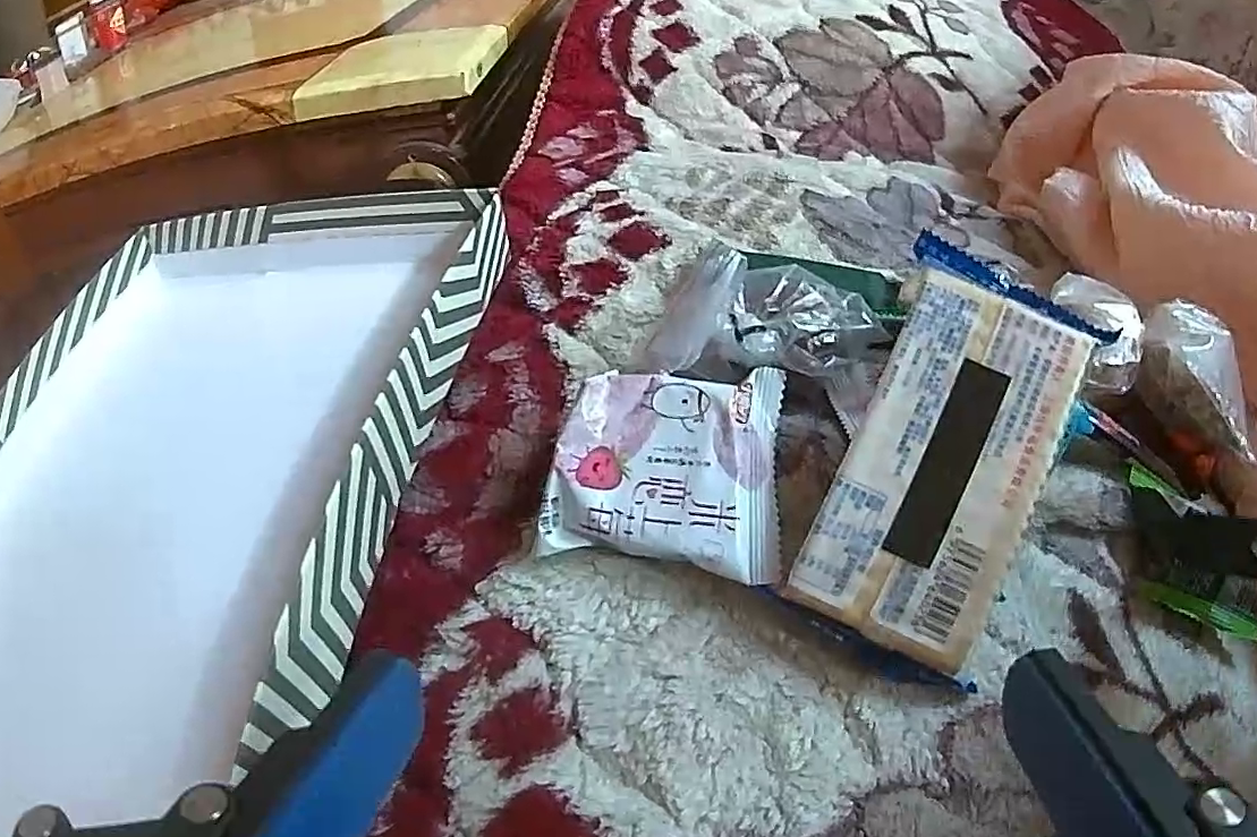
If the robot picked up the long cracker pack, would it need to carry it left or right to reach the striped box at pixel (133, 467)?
left
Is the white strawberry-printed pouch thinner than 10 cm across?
Yes
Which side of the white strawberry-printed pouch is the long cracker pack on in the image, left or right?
right
